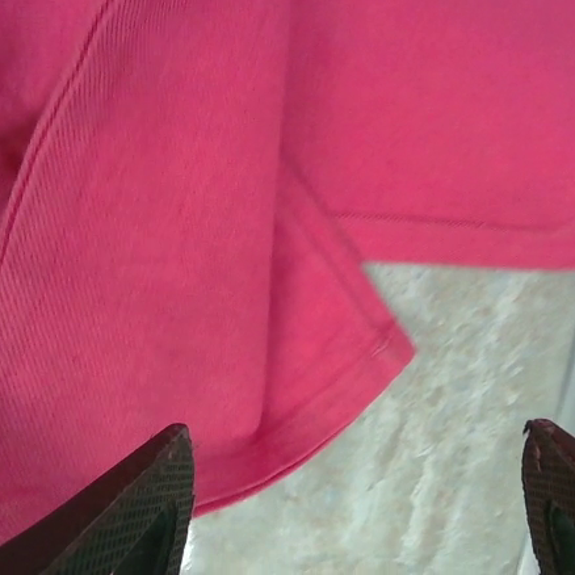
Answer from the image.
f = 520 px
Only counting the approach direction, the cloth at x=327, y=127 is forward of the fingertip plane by 16 cm.
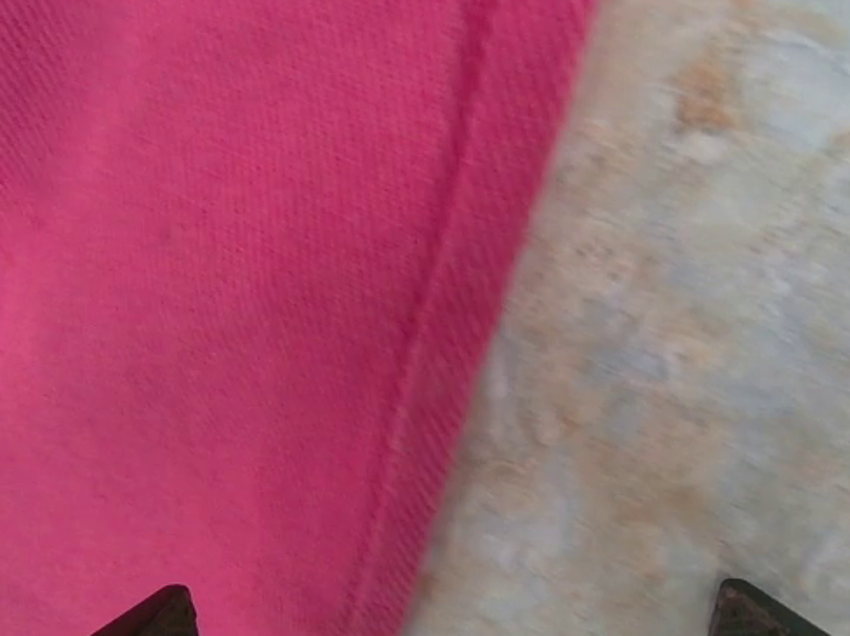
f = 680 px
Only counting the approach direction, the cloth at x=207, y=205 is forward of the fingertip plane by 3 cm.
